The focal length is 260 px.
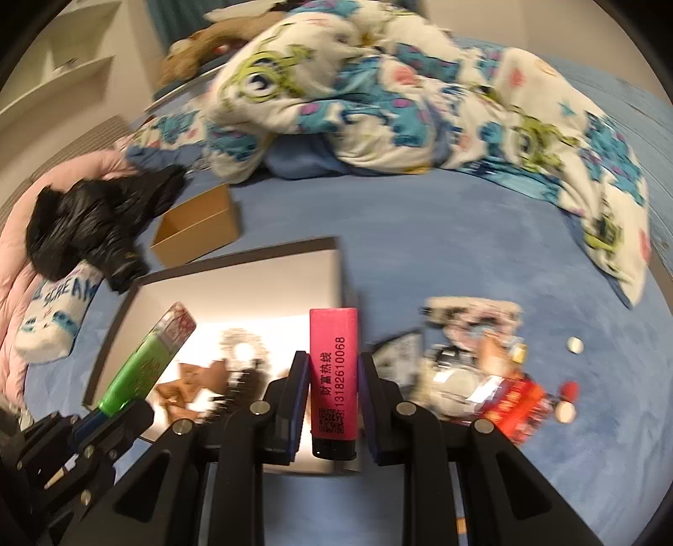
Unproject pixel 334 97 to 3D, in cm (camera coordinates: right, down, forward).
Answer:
(0.5, -44.3, 47.3)

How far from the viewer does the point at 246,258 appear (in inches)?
10.61

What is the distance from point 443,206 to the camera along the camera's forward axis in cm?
44.3

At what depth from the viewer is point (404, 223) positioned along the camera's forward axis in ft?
1.410

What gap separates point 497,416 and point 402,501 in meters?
0.124

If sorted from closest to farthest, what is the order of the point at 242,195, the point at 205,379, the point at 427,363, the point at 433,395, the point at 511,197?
the point at 433,395, the point at 427,363, the point at 205,379, the point at 511,197, the point at 242,195

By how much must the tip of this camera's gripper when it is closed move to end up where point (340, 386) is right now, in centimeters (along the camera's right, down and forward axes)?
(0.3, 0.7, -1.8)

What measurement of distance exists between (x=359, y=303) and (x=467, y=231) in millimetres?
230

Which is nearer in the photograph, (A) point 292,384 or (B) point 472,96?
(A) point 292,384

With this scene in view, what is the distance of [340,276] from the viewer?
0.215 m

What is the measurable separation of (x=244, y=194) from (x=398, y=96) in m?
0.497

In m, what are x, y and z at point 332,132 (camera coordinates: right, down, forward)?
(0.000, -0.349, 0.495)

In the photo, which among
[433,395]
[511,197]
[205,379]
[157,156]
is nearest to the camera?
[433,395]

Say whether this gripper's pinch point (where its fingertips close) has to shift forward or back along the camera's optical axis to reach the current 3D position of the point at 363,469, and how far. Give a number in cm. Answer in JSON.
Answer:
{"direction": "forward", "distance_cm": 7.6}

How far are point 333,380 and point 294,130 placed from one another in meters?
0.554

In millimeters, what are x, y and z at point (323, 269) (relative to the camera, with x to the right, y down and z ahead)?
(-9, -22, 277)

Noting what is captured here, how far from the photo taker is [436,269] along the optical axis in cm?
34.6

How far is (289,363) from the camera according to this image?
0.978ft

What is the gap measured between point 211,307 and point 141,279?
0.118m

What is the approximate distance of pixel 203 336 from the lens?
35.6cm

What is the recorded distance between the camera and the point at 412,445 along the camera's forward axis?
6.3 cm

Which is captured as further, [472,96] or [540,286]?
[472,96]

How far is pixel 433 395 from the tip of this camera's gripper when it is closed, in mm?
141

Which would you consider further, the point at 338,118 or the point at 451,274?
the point at 338,118

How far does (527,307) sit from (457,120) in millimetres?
460

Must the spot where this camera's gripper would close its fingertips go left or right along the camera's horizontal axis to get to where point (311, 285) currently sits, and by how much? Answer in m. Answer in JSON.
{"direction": "left", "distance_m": 0.024}

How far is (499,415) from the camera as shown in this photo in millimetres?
194
